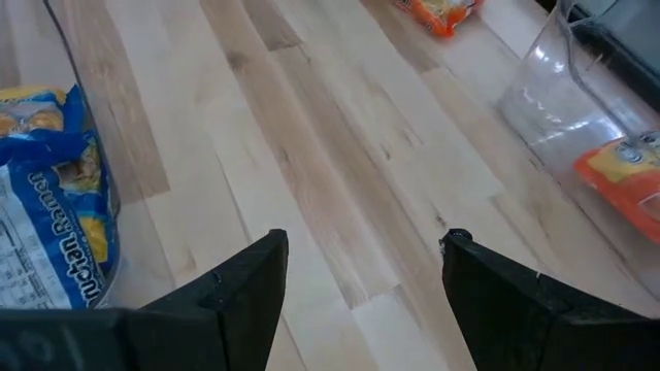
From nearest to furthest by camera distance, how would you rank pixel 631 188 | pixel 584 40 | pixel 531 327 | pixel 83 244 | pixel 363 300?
pixel 531 327 → pixel 83 244 → pixel 363 300 → pixel 631 188 → pixel 584 40

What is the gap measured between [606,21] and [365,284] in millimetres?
431

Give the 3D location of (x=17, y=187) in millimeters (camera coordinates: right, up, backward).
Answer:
(-165, 1, -173)

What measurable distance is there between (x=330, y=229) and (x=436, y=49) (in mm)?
248

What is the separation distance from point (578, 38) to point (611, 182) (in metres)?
0.23

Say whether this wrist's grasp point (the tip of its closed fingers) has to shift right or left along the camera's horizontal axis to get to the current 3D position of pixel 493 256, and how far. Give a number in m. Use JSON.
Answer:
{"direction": "right", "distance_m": 0.030}

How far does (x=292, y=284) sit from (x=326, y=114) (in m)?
0.16

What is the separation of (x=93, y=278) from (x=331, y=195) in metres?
0.17

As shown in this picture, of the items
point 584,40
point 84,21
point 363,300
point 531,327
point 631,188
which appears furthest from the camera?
point 584,40

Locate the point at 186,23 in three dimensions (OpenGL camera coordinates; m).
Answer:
(-0.160, 0.180, -0.361)

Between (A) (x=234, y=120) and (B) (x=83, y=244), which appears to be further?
(A) (x=234, y=120)

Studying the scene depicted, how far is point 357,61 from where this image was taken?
14.04 inches

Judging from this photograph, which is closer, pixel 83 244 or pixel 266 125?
pixel 83 244

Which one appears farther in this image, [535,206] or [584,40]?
[584,40]

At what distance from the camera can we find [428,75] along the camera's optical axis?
357 millimetres

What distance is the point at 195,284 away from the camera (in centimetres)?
6.8

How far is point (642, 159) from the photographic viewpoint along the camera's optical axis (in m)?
0.25

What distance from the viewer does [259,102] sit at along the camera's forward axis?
320mm

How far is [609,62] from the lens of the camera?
1.265ft

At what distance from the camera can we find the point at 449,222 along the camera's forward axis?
0.920 feet

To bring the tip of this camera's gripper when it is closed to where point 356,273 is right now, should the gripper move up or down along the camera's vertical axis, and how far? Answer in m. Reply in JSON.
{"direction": "down", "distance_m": 0.045}

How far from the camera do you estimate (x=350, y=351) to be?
22.9 centimetres

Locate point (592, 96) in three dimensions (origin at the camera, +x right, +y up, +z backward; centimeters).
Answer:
(21.3, 7.7, -27.4)

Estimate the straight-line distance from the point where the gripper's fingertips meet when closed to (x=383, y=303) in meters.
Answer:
0.15

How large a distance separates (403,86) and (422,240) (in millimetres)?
166

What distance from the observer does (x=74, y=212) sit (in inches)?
7.87

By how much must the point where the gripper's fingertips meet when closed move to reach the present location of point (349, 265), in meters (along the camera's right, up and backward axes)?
(0.001, -0.039, -0.147)
